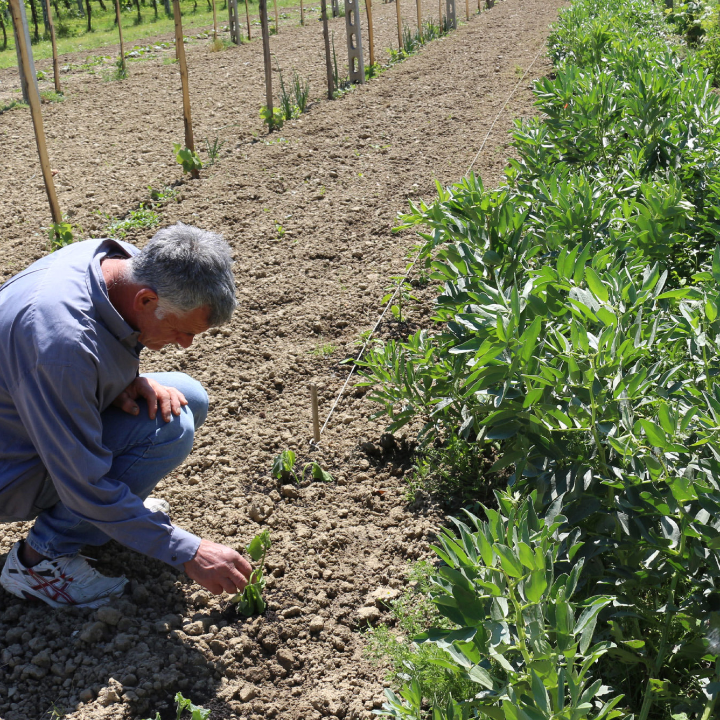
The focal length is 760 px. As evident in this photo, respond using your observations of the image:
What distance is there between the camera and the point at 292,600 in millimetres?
2581

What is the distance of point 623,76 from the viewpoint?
5022mm

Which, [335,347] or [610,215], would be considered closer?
[610,215]

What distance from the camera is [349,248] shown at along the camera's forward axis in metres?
5.26

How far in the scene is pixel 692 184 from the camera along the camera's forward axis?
352 centimetres

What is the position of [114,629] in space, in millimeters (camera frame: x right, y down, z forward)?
(-787, 863, 2426)

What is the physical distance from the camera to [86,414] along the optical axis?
2.25 meters

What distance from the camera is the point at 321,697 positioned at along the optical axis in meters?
2.22

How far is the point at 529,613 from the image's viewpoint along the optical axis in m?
1.31

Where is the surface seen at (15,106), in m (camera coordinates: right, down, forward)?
(-4.38, -3.22, 9.67)

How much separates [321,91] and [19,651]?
29.8 feet

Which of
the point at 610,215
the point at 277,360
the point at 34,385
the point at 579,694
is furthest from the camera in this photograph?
the point at 277,360

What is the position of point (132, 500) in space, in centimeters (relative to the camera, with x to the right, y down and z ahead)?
(-68, 42, 227)

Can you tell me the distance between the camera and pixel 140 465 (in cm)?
262

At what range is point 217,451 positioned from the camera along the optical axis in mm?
3415

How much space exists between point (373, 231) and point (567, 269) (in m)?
3.50

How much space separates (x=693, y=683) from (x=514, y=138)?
126 inches

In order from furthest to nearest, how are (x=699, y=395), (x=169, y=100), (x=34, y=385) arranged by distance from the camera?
(x=169, y=100)
(x=34, y=385)
(x=699, y=395)

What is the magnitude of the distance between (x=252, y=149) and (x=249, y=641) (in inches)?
230

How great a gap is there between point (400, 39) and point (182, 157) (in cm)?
785

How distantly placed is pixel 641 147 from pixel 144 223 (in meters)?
3.59

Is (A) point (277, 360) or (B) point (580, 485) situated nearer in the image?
(B) point (580, 485)

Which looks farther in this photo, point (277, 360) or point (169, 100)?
point (169, 100)
